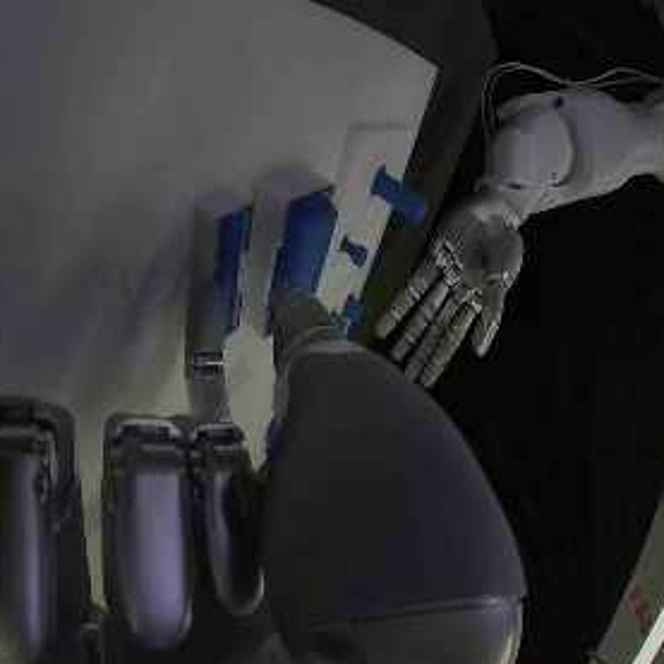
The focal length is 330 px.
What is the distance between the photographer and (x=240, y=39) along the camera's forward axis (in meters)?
0.091

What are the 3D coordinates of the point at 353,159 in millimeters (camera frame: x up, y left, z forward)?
(86, -16, 195)

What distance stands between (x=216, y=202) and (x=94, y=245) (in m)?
0.049

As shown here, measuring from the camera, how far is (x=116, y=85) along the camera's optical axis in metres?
0.063

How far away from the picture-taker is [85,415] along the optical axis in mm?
97

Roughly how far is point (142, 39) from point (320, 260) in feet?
0.346

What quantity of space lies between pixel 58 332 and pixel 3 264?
0.027 metres

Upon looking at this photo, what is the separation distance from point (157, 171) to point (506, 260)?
33.4 cm

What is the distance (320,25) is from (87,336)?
0.446 feet

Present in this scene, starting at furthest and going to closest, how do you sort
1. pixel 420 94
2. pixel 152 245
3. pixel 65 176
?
pixel 420 94
pixel 152 245
pixel 65 176

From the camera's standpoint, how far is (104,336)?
0.306 ft

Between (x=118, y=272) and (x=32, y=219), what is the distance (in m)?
0.034

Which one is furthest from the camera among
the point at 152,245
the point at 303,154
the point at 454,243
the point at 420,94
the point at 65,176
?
the point at 454,243

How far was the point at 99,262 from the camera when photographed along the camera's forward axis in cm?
8.1

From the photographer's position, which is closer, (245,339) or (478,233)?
(245,339)

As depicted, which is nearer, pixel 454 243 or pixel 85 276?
pixel 85 276

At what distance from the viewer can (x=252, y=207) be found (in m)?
0.123

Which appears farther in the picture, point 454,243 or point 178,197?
point 454,243

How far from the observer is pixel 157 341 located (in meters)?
0.120

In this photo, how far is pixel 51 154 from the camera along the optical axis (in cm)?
5.5

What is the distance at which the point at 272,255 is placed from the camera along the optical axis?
0.469ft

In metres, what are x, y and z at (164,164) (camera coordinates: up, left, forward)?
(0.044, 0.050, 0.088)

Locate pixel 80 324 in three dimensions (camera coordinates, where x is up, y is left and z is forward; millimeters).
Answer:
(4, 79, 82)
